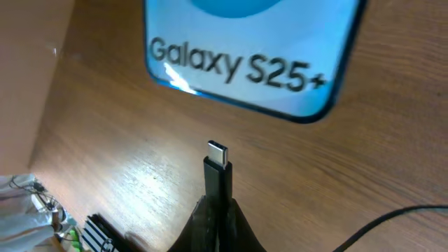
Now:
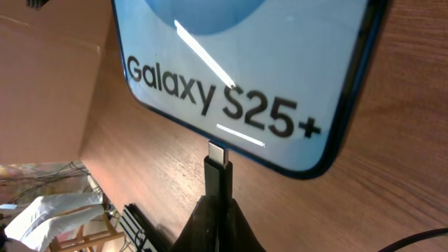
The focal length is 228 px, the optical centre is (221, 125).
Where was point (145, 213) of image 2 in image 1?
[112, 221]
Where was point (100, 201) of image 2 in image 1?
[49, 222]
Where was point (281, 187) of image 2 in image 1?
[252, 180]
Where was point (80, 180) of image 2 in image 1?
[21, 201]
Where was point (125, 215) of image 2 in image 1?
[88, 227]
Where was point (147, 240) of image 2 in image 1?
[115, 250]
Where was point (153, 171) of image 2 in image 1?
[120, 177]
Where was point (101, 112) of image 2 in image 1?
[58, 118]
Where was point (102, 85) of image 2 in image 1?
[59, 89]
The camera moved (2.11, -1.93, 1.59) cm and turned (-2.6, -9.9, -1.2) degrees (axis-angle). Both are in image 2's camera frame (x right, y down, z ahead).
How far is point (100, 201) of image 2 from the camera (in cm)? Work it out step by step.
Same point in image 1: (49, 222)
Lens distortion: small
Without the rotation = (49, 222) rotated by (2.6, 9.9, 1.2) degrees = (105, 198)
Disparity in x = 105 - 100 = 5 px, too small to triangulate
Depth: about 164.2 cm
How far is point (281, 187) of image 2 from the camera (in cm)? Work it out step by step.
Same point in image 1: (252, 180)
Lens distortion: small
Without the rotation = (252, 180) rotated by (2.6, 9.9, 1.2) degrees = (292, 172)
Disparity in y = 172 - 187 = -15 px
Pixels from centre = 172 - 125 = 47 px
Depth = (focal length * move down - pixels from centre * move ahead) / disparity = (228 * (-1.93) - 47 * 1.59) / (-15) = (-440.04 - 74.73) / (-15) = -514.77 / (-15) = 34.3 cm
